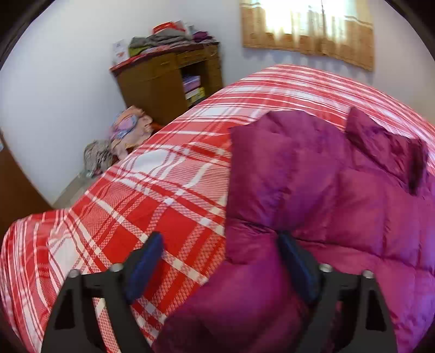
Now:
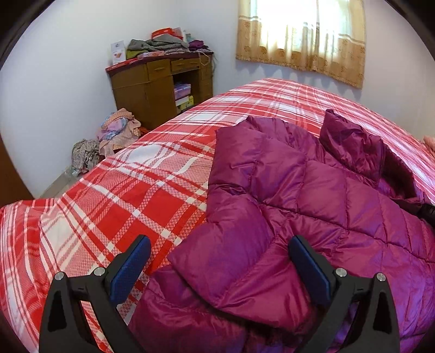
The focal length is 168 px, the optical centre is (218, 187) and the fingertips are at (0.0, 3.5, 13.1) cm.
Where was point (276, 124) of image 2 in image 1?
[301, 120]
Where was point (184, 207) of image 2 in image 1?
[197, 230]
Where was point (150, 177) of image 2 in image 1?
[157, 192]
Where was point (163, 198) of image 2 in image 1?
[173, 220]
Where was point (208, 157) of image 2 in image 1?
[223, 163]
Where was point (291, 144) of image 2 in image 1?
[320, 144]
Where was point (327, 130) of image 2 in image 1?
[355, 122]
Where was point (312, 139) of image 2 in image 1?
[339, 135]
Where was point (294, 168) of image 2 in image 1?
[328, 183]
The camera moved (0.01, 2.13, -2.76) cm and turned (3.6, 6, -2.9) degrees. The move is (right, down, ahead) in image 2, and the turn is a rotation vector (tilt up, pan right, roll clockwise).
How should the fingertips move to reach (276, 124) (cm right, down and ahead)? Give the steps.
Match in image 1: (301, 120)
Lens distortion: too large to triangulate
Estimated depth ≈ 17.8 cm
Right of the camera ≈ 6.7 cm
Down from the camera ≈ -7.3 cm
Offset = (right, down, depth) - fingertips = (6.7, -7.3, 17.8) - (0.0, 3.5, 13.1) = (6.7, -10.8, 4.7) cm
Between the fingers? no
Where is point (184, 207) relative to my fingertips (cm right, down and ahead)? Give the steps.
Match in image 1: (197, 230)
Lens distortion: small
With the camera's turn undone = (197, 230) rotated by (-3.6, -6, 2.9) degrees = (176, 241)
Disparity in y = 241 - 207 = 34 px
Pixels from centre = 241 - 187 = 54 px
Depth = (focal length * move down - pixels from centre * move ahead) / disparity = (168 * 2.13 - 54 * (-2.76)) / 34 = (357.84 - (-149.04)) / 34 = 506.88 / 34 = 14.9 cm
Right of the camera = (x - centre x) * depth / focal length = (184 - 218) * 14.9 / 168 = -3.0 cm
Down from the camera = (y - centre y) * depth / focal length = (207 - 187) * 14.9 / 168 = 1.8 cm
Offset = (right, down, depth) - fingertips = (-3.0, 1.8, 14.9) - (0.0, 3.5, 13.1) = (-3.0, -1.7, 1.8) cm
Between the fingers? no
